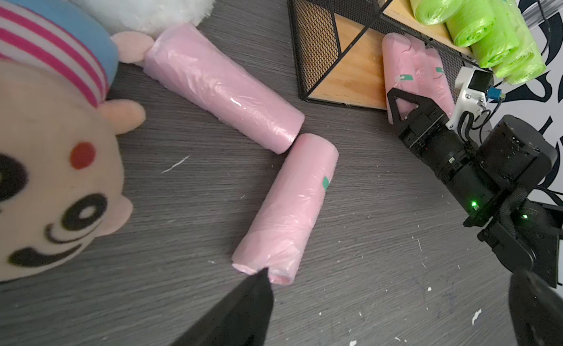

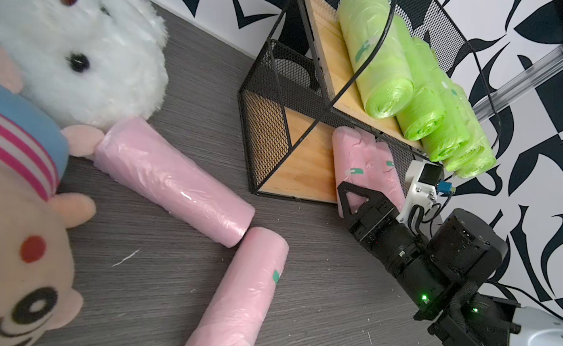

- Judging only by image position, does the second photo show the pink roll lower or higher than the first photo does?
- Lower.
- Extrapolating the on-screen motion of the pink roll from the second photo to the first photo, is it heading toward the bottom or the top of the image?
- The top.
